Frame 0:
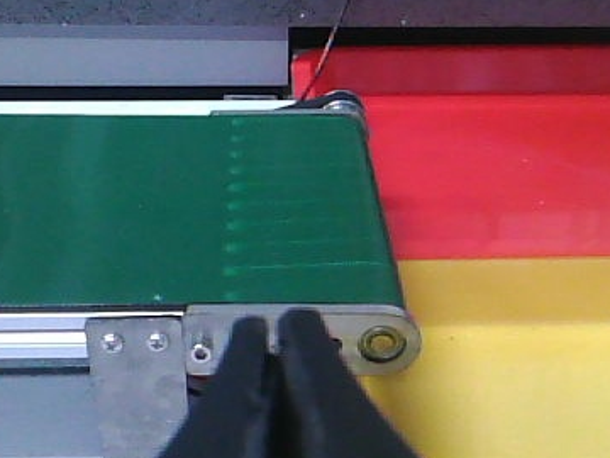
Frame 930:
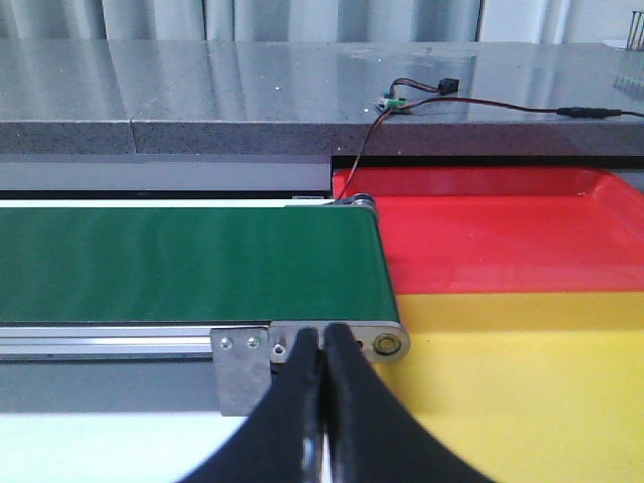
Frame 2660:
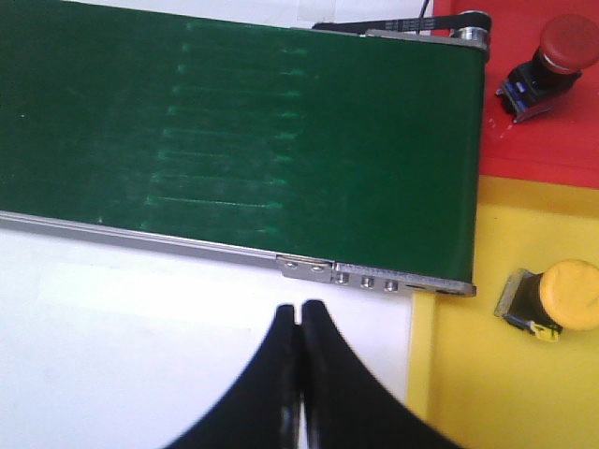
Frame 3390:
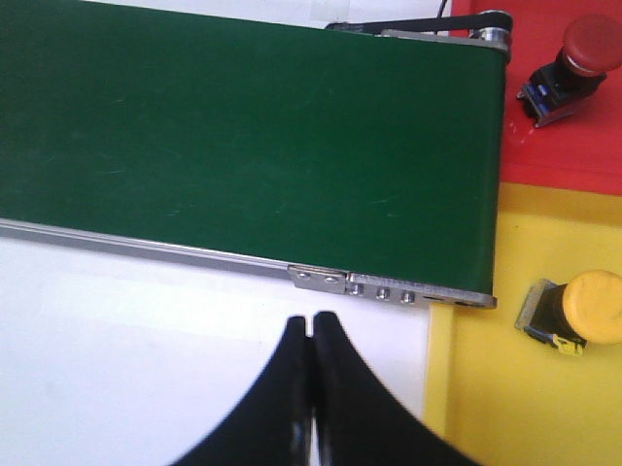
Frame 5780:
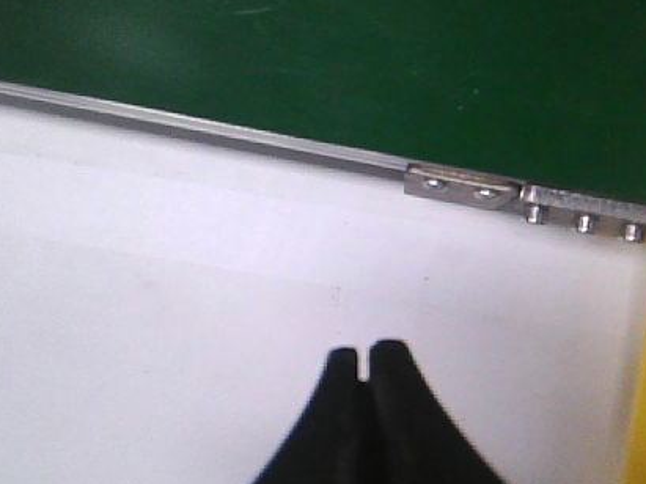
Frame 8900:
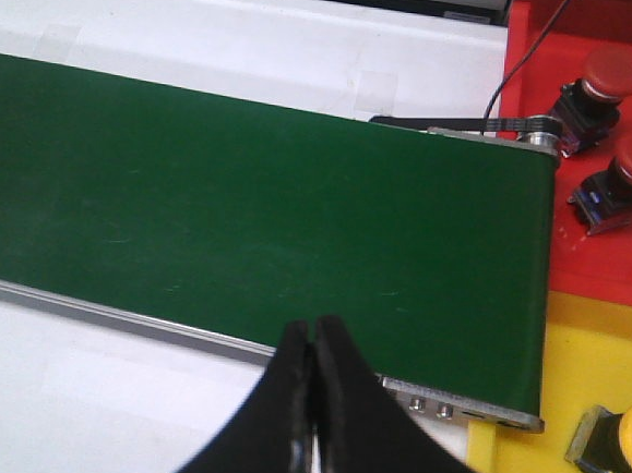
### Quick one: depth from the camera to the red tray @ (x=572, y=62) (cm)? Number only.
42.9

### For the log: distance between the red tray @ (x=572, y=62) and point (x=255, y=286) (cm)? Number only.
31.9

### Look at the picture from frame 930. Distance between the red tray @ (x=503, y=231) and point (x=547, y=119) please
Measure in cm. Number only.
14.1

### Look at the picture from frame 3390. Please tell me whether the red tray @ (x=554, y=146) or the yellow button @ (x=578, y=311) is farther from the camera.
red tray

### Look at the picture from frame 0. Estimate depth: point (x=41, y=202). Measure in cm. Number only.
34.1

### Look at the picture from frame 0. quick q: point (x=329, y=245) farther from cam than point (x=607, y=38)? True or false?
False.

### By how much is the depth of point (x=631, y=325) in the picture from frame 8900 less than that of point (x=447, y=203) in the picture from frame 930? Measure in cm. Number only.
24.7

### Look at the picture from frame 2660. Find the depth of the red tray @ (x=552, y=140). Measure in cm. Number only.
34.9

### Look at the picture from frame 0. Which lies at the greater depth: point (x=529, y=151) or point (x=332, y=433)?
point (x=529, y=151)

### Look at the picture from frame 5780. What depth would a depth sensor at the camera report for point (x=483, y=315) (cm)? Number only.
28.6

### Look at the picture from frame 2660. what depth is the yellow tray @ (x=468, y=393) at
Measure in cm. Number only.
30.4

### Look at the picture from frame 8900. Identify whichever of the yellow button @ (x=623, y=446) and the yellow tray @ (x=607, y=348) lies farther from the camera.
yellow tray

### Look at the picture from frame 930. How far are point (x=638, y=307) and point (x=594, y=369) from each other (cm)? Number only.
7.1

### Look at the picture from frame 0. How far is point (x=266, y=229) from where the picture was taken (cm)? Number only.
32.9

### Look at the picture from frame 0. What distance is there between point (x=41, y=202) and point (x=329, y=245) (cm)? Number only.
12.1

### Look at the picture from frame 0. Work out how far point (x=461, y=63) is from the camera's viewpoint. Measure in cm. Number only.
57.9

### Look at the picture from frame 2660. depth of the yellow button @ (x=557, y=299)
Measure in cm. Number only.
24.8

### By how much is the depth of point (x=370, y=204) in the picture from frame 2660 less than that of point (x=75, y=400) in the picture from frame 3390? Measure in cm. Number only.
4.4

